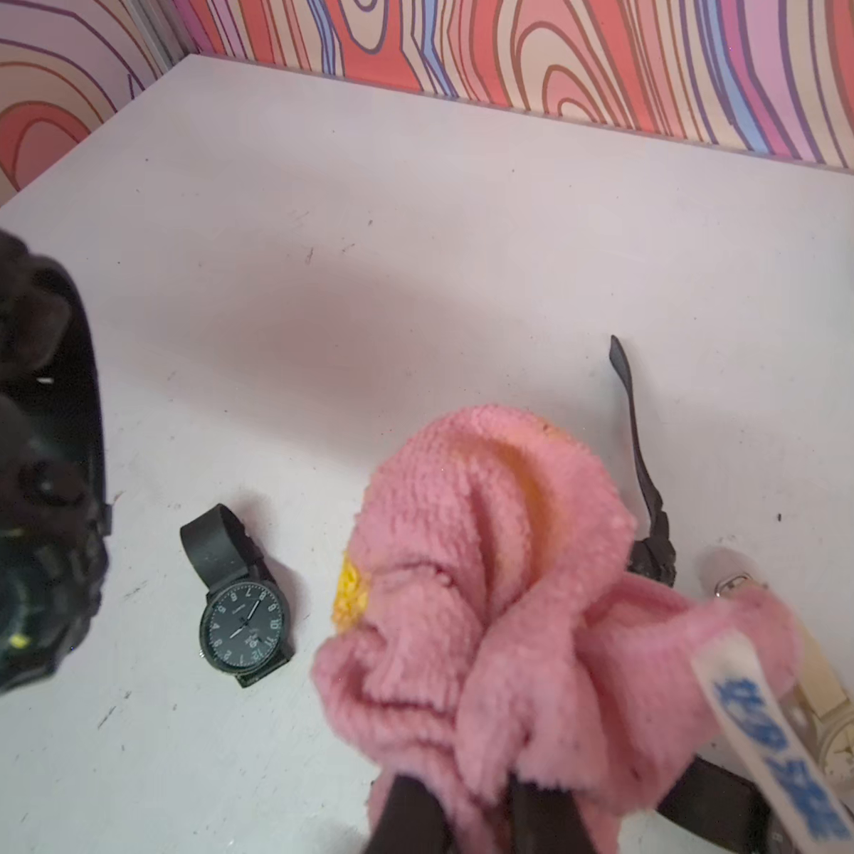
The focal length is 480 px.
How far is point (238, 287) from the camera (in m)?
0.348
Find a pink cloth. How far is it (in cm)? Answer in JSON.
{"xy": [511, 662], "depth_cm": 7.3}
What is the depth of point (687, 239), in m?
0.339
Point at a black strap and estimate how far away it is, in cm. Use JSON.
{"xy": [221, 553], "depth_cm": 23.2}
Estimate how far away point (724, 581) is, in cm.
23.0
